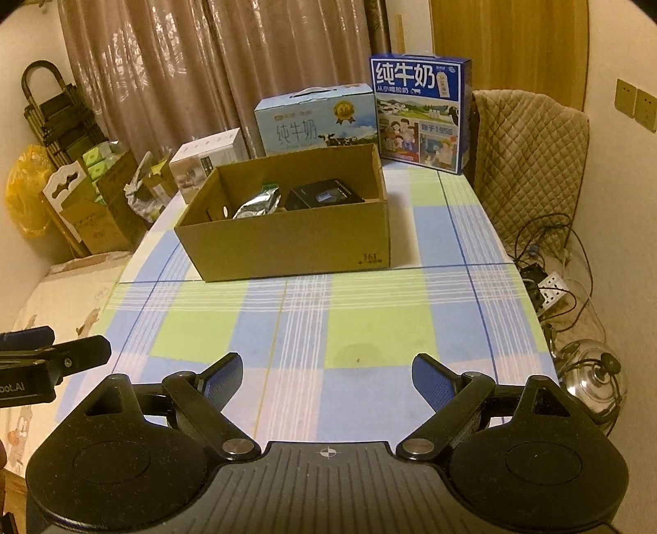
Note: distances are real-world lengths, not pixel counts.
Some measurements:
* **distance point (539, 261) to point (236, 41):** 1.675 m.
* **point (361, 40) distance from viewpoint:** 1.149 m.
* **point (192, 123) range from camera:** 1.474 m.
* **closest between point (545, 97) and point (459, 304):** Point (459, 304).
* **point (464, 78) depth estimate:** 0.488 m.
